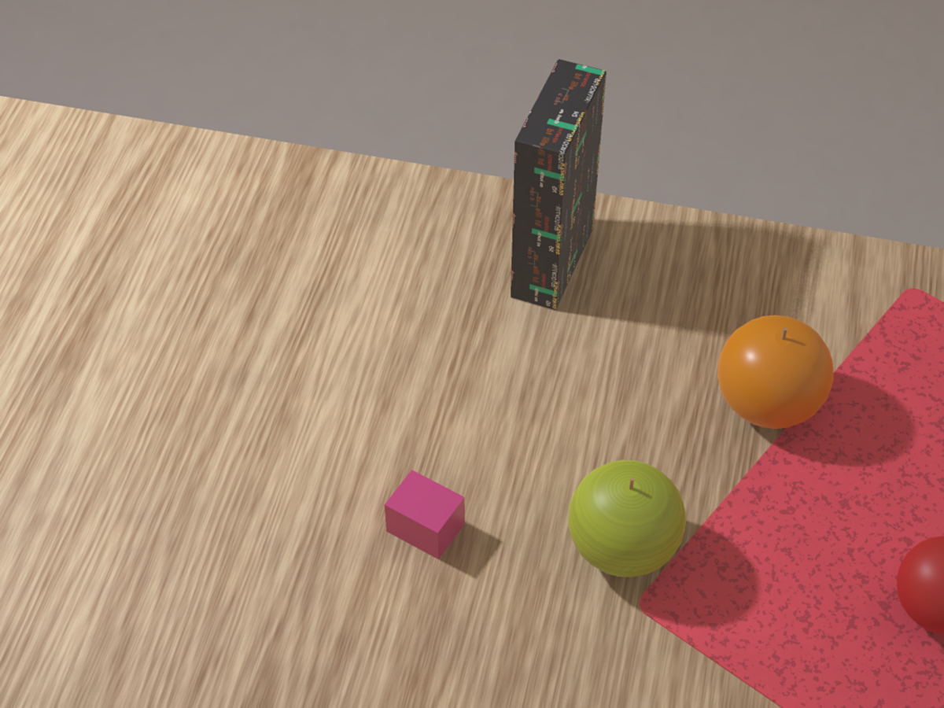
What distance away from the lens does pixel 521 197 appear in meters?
1.13

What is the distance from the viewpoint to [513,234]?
115.9 cm

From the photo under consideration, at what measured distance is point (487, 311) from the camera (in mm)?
1206

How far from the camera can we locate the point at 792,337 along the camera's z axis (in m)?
1.09

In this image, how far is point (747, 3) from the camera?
9.314 ft

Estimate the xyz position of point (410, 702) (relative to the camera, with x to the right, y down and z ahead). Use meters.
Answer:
(-0.039, 0.219, 1.003)

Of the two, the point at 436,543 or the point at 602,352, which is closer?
the point at 436,543

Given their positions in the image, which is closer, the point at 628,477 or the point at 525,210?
the point at 628,477

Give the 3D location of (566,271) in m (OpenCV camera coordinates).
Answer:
(0.071, -0.063, 1.200)

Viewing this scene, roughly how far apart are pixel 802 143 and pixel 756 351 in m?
1.60

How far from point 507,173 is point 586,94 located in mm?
1459

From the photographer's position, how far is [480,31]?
9.156 feet

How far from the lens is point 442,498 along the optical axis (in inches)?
41.73

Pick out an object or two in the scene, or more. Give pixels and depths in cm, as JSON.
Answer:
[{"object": "box", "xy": [556, 182], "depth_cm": 110.2}]

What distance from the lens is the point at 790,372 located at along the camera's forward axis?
1081mm

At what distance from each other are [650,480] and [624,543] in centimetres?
4.5

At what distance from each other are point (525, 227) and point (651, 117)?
1556mm
